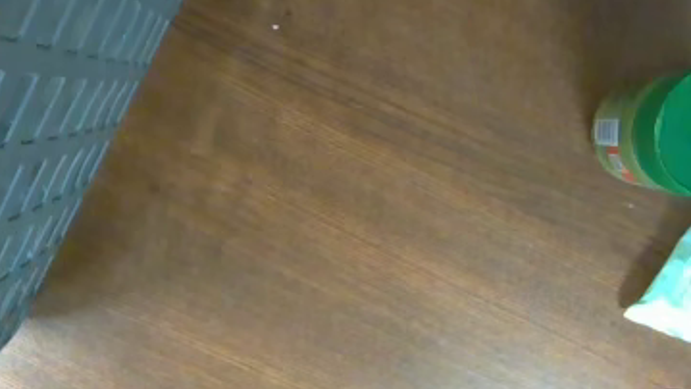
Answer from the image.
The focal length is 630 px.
Input: Depth reading at the point at (4, 87)? Reply in plain English.
Output: From the viewpoint of this photo, the point at (4, 87) is 0.186 m away.
Input: How far off is the point at (678, 293) from the point at (4, 87)? Reply in plain English.
Output: Measured in 3D, the distance from the point at (4, 87) to the point at (678, 293) is 0.368 m.
Input: What distance separates the point at (293, 249) from the camera? Reply in plain English.
Output: From where the picture was taken, the point at (293, 249) is about 0.395 m away.
Input: the depth at the point at (453, 149)? Reply in plain English.
Output: The camera is separated from the point at (453, 149) by 0.388 m.
Input: Calculate the distance from the point at (222, 141) to the point at (530, 210). Reply in plain English.
Output: The segment joining the point at (222, 141) and the point at (530, 210) has a length of 0.197 m.
Input: Check whether the distance from the camera to the point at (222, 141) exceeds 0.6 m. True or false?
Output: False.
Input: Give me the range from the camera to the point at (678, 293). Reply in plain English.
Output: The camera is separated from the point at (678, 293) by 0.374 m.
